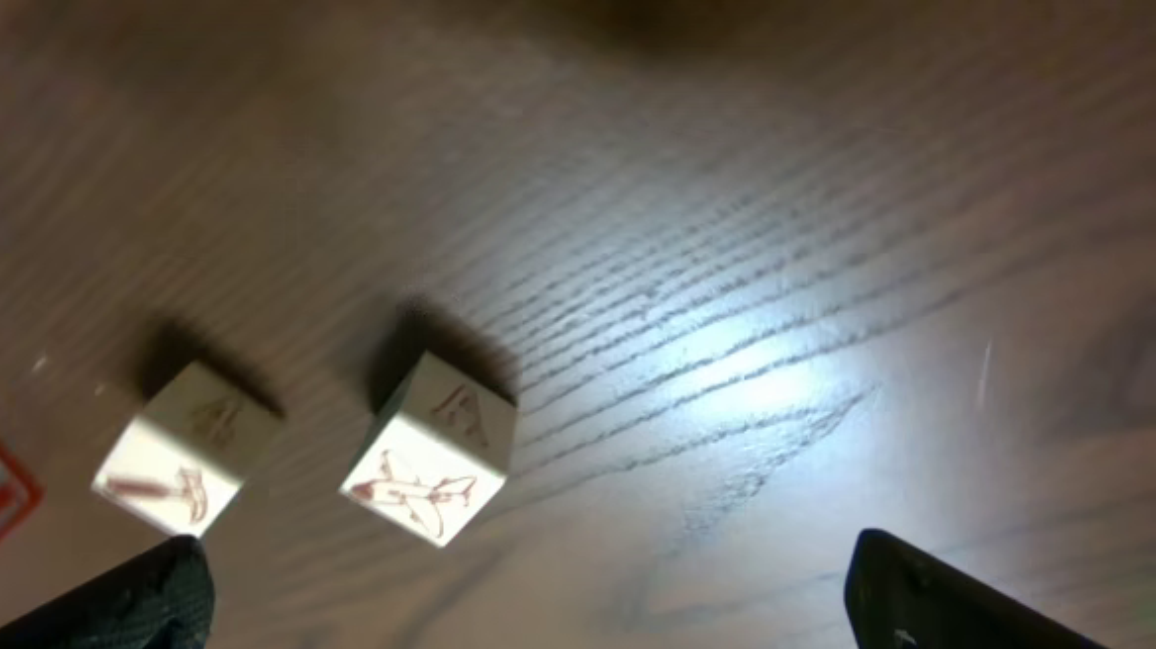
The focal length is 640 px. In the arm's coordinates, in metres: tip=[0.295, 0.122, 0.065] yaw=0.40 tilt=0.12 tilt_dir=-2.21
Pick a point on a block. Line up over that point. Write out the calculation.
Block: at (432, 462)
Going straight down, the gripper lands at: (549, 350)
Error right in the image ≈ -0.024 m
Error up in the image ≈ -0.016 m
Image right, in the arm's axes = (cos(yaw), sin(yaw)) = (cos(0.40), sin(0.40)) = (0.921, 0.389)
Image up, in the arm's axes = (-sin(yaw), cos(yaw)) = (-0.389, 0.921)
Move = error right × image right + error up × image up = -0.024 × (0.921, 0.389) + (-0.016) × (-0.389, 0.921) = (-0.016, -0.024) m
New position = tip + move = (0.295, 0.122) + (-0.016, -0.024) = (0.279, 0.098) m
Length of the move = √((-0.016)² + (-0.024)²) = 0.029 m
Lined up before moving (within 0.02 m)? 0.029 ≥ 0.02, so no
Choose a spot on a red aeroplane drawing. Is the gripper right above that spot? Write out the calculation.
Red aeroplane drawing: at (396, 491)
Going straight down, the gripper lands at: (549, 350)
Error right in the image ≈ -0.033 m
Error up in the image ≈ -0.025 m
Image right, in the arm's axes = (cos(yaw), sin(yaw)) = (cos(0.40), sin(0.40)) = (0.921, 0.389)
Image up, in the arm's axes = (-sin(yaw), cos(yaw)) = (-0.389, 0.921)
Move = error right × image right + error up × image up = -0.033 × (0.921, 0.389) + (-0.025) × (-0.389, 0.921) = (-0.021, -0.036) m
New position = tip + move = (0.295, 0.122) + (-0.021, -0.036) = (0.274, 0.086) m
Length of the move = √((-0.021)² + (-0.036)²) = 0.042 m
Lined up (within 0.02 m)? 0.042 ≥ 0.02, so no
